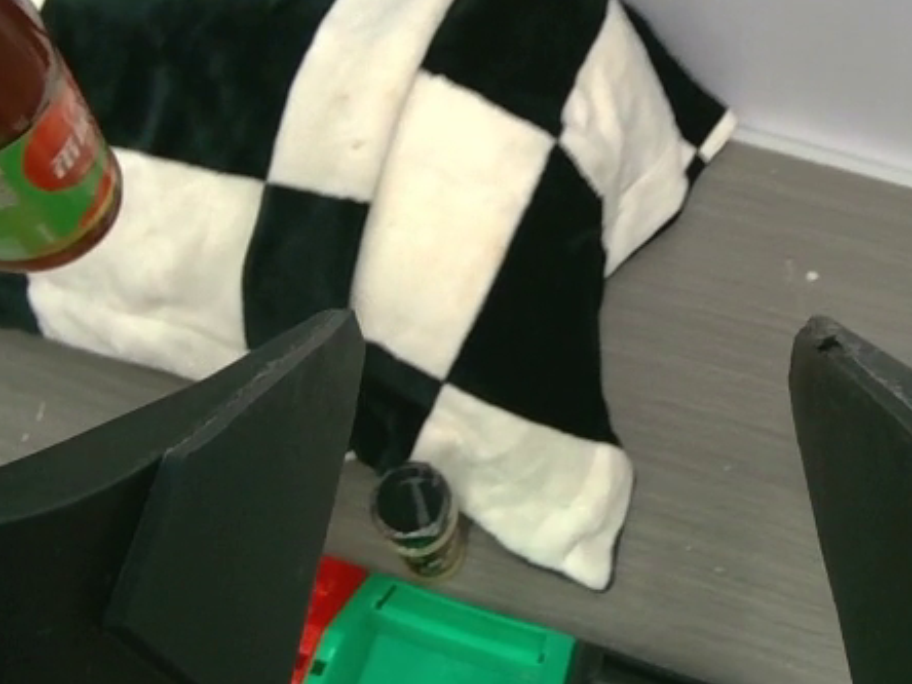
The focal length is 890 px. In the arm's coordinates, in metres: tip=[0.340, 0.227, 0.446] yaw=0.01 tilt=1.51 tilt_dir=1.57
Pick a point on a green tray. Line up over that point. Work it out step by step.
Green tray: pixel (418, 648)
Going straight down, the gripper lands: below the picture
Offset right in the picture ≈ -0.072 m
Offset up in the picture ≈ 0.030 m
Picture right, in the arm's axes = (cos(yaw), sin(yaw)) = (cos(0.01), sin(0.01)) = (1.000, 0.010)
Picture up, in the arm's axes = (-sin(yaw), cos(yaw)) = (-0.010, 1.000)
Move = offset right × picture right + offset up × picture up = -0.072 × (1.000, 0.010) + 0.030 × (-0.010, 1.000) = (-0.072, 0.029) m
Goal = tip + move = (0.340, 0.227) + (-0.072, 0.029) = (0.268, 0.256) m
Distance to move = √((-0.072)² + 0.029²) = 0.078 m
Lined up before moving (within 0.02 m)? 0.078 ≥ 0.02, so no
